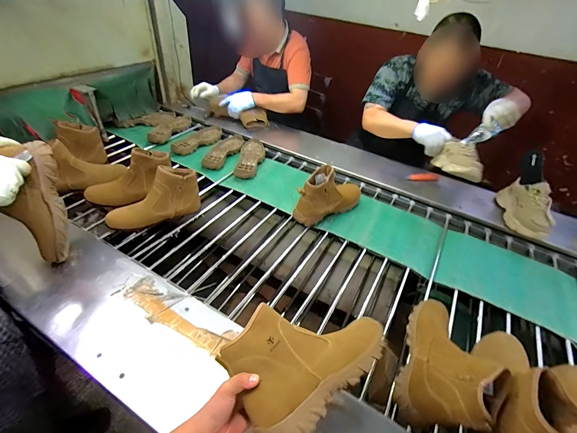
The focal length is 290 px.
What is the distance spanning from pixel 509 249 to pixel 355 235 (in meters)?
0.55

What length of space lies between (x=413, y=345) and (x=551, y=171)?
226.0 cm

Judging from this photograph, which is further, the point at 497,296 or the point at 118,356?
the point at 497,296

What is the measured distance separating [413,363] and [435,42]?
117.2 centimetres

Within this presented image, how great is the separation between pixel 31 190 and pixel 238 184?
0.64 m

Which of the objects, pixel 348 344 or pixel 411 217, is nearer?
pixel 348 344

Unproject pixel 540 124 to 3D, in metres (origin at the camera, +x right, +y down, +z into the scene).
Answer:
(1.730, -0.630, 2.021)

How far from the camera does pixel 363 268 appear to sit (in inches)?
50.89

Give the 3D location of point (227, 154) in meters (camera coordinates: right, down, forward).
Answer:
(-0.267, -0.269, 1.289)

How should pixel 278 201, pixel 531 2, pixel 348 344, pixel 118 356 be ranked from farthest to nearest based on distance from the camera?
pixel 531 2 > pixel 278 201 > pixel 118 356 > pixel 348 344

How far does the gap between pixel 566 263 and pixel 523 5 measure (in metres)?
1.58

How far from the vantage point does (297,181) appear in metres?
1.21

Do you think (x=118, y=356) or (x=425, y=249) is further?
(x=425, y=249)

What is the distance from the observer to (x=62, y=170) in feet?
3.30

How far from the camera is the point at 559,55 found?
69.67 inches

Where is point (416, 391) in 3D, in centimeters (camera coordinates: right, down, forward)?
(25.2, 34.4, 57.8)

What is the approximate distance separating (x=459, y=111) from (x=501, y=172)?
1.26 metres

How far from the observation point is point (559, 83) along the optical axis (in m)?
1.86

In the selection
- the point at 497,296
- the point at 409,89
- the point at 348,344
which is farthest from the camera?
the point at 409,89

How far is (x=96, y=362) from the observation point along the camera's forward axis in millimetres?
599

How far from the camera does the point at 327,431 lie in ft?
1.76

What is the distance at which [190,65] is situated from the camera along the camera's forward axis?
5.351ft

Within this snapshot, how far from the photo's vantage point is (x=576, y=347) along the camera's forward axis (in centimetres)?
77.1
